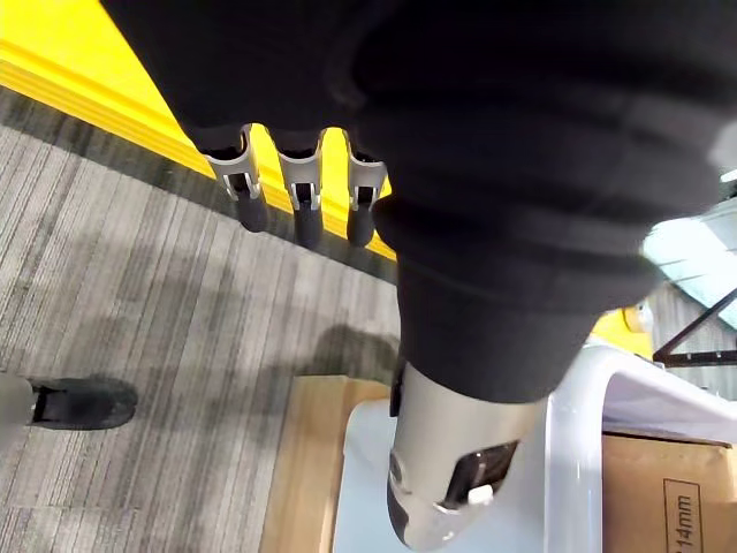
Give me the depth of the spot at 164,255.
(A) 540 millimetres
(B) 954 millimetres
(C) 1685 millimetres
(A) 540 millimetres

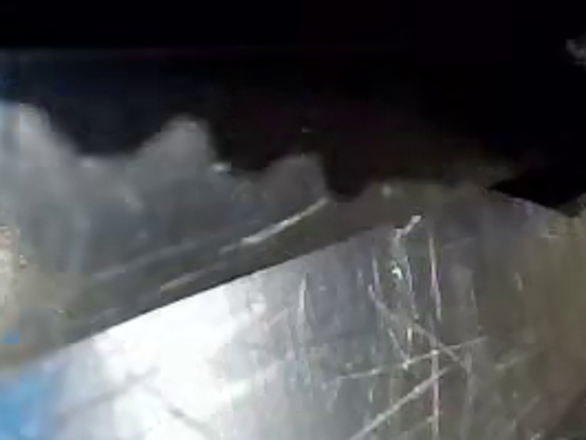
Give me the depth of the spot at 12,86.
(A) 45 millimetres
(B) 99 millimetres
(B) 99 millimetres

